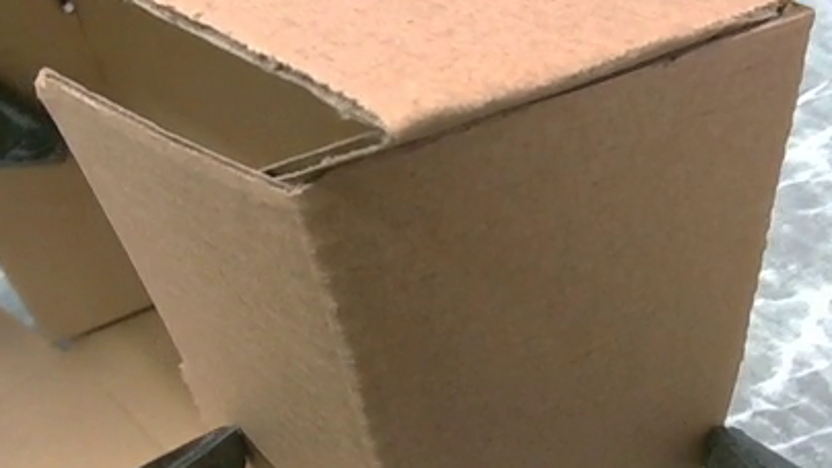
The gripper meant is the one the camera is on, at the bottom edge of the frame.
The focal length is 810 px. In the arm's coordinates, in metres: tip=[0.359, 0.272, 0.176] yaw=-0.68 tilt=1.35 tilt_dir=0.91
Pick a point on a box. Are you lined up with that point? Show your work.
Box: pixel (419, 180)
Spot straight below the gripper: (472, 446)
Offset right in the picture ≈ 0.003 m
Offset up in the picture ≈ 0.000 m
Picture right, in the arm's axes = (cos(yaw), sin(yaw)) = (cos(-0.68), sin(-0.68)) = (0.778, -0.629)
Picture up, in the arm's axes = (-sin(yaw), cos(yaw)) = (0.629, 0.778)
Move = offset right × picture right + offset up × picture up = 0.003 × (0.778, -0.629) + 0.000 × (0.629, 0.778) = (0.002, -0.002) m
New position = tip + move = (0.359, 0.272) + (0.002, -0.002) = (0.361, 0.270) m
Length of the move = √(0.002² + (-0.002)²) = 0.003 m
Lined up (within 0.02 m)? 0.003 < 0.02, so yes
